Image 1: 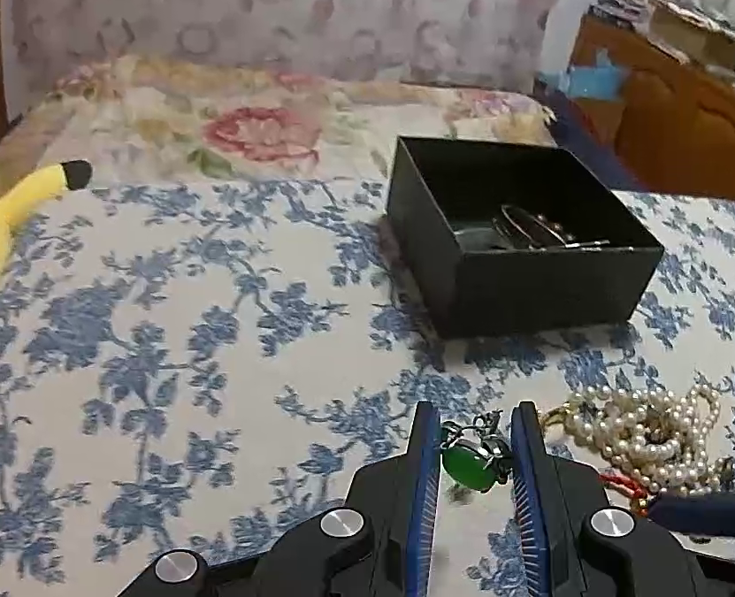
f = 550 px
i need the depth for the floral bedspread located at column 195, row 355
256 millimeters.
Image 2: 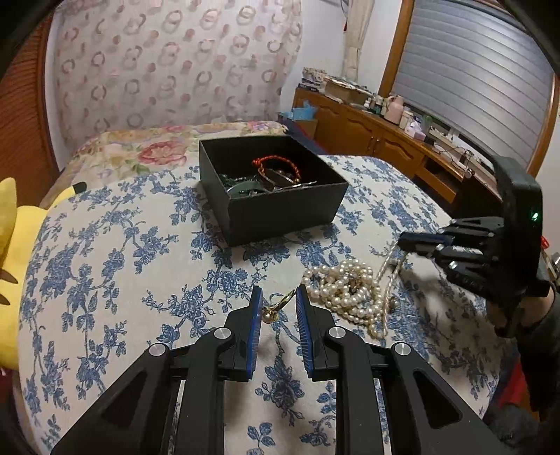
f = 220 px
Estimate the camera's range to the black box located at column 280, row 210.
191 millimeters.
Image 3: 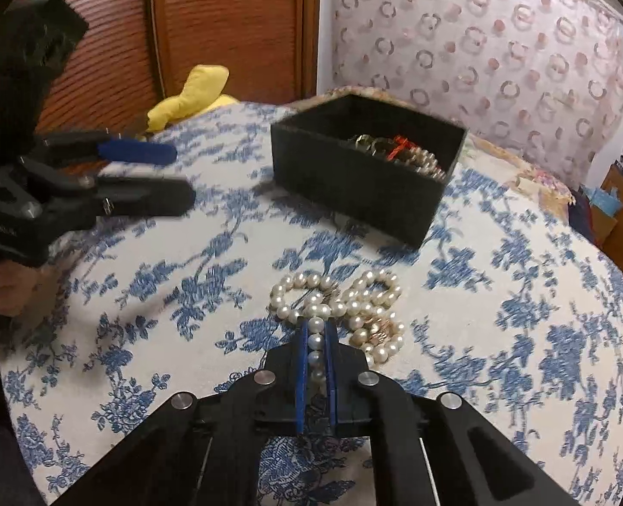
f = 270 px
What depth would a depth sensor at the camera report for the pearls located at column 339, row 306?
135 millimeters.
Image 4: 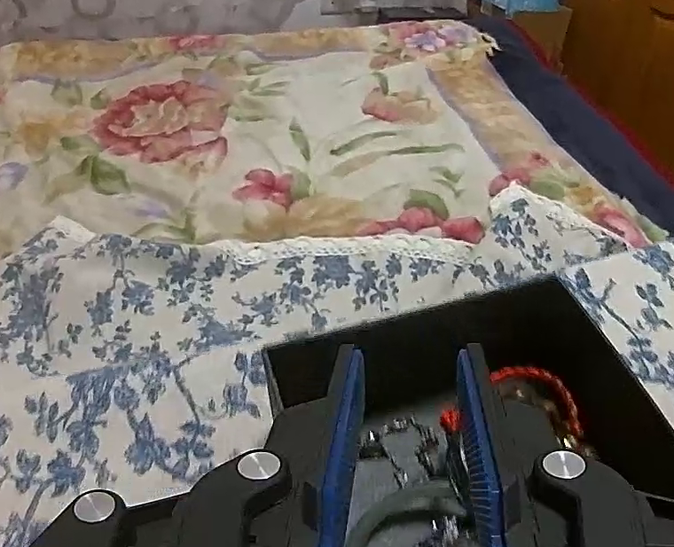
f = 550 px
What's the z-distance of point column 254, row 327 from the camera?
599 millimeters.
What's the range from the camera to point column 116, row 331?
511 millimeters.
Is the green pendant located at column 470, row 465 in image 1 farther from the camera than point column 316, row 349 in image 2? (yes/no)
Yes.
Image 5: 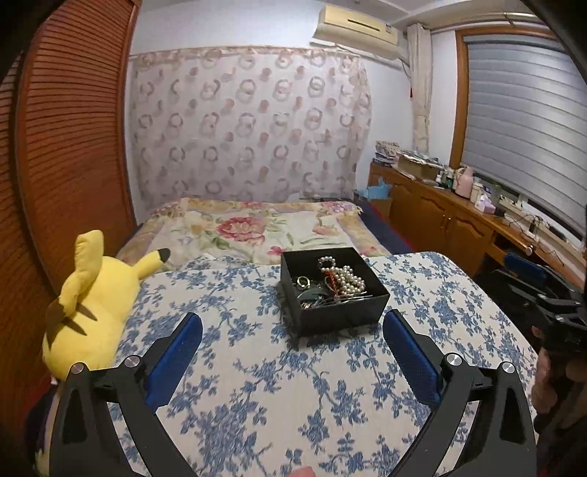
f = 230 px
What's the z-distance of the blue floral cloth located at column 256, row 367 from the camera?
242 millimeters.
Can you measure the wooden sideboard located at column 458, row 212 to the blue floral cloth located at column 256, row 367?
1558 millimeters.
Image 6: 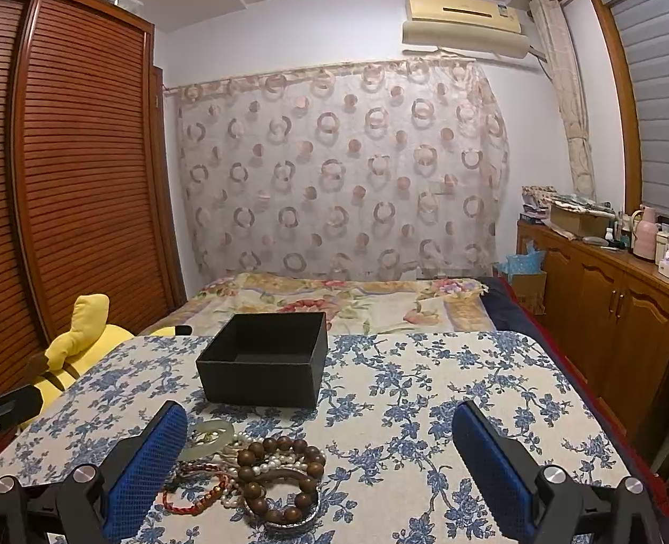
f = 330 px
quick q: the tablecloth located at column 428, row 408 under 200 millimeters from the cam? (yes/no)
No.
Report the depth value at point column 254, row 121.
2080 millimeters.
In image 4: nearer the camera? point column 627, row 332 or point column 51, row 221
Point column 627, row 332.
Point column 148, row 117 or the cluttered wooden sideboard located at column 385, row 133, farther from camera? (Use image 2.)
Point column 148, row 117.
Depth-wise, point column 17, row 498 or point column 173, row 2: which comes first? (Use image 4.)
Point column 17, row 498.
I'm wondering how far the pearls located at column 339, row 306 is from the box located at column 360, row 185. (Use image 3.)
81 millimeters.
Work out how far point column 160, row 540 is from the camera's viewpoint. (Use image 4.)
71 millimeters.
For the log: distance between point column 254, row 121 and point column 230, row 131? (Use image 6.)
190 millimeters.
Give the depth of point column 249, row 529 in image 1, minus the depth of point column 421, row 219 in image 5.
-1372 millimeters.
